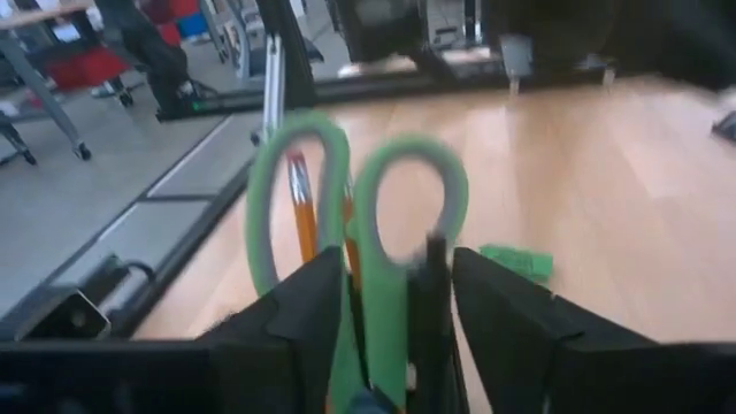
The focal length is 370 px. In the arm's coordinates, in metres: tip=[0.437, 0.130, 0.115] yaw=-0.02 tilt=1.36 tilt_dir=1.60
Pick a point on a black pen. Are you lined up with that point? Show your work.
Black pen: at (434, 288)
Where the gripper would land if it went straight down: (408, 288)
Gap right in the picture: about 0.007 m
Gap up in the picture: about -0.002 m
Picture right, in the arm's axes = (cos(yaw), sin(yaw)) = (cos(-0.02), sin(-0.02)) = (1.000, -0.020)
Picture up, in the arm's axes = (-sin(yaw), cos(yaw)) = (0.020, 1.000)
Move = gap right * picture right + gap up * picture up = 0.007 * (1.000, -0.020) + (-0.002) * (0.020, 1.000) = (0.007, -0.002) m
Goal = tip + move = (0.437, 0.130) + (0.007, -0.002) = (0.444, 0.128) m
Length of the move = sqrt(0.007^2 + (-0.002)^2) = 0.007 m
Lined up (within 0.02 m)? 0.007 < 0.02, so yes
